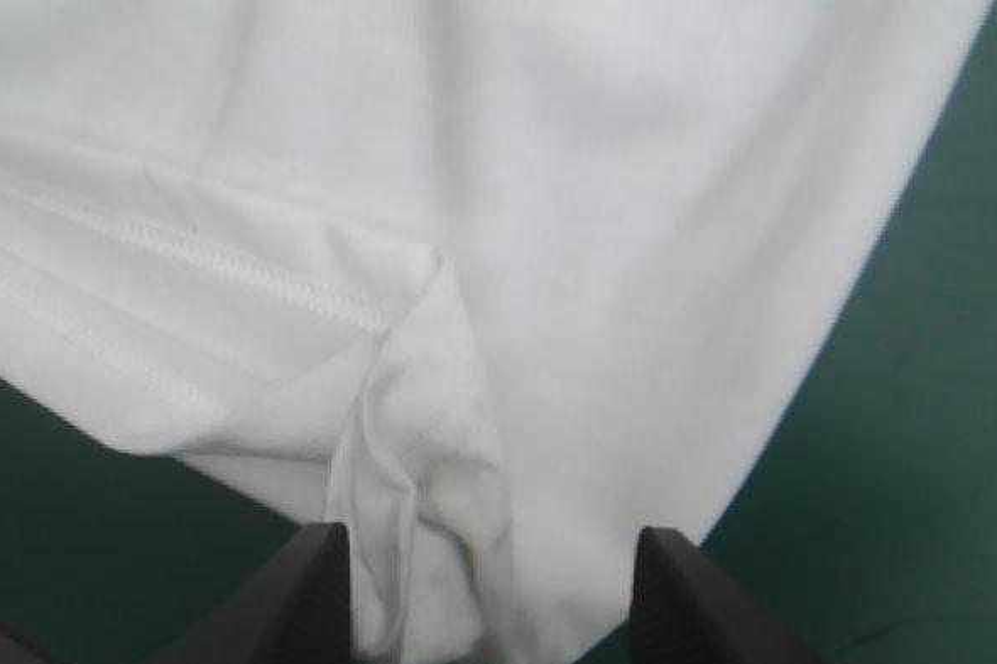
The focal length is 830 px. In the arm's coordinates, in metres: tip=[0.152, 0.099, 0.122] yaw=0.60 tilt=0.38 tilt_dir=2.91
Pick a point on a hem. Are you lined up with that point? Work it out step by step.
Hem: pixel (433, 541)
Spot straight below the gripper: (542, 514)
Gap right in the image ≈ -0.019 m
Gap up in the image ≈ -0.004 m
Image right, in the arm's axes = (cos(yaw), sin(yaw)) = (cos(0.60), sin(0.60)) = (0.825, 0.565)
Image up, in the arm's axes = (-sin(yaw), cos(yaw)) = (-0.565, 0.825)
Move = gap right × image right + gap up × image up = -0.019 × (0.825, 0.565) + (-0.004) × (-0.565, 0.825) = (-0.013, -0.014) m
Goal = tip + move = (0.152, 0.099) + (-0.013, -0.014) = (0.139, 0.085) m
Distance to move = √((-0.013)² + (-0.014)²) = 0.019 m
Lined up (within 0.02 m)? 0.019 < 0.02, so yes
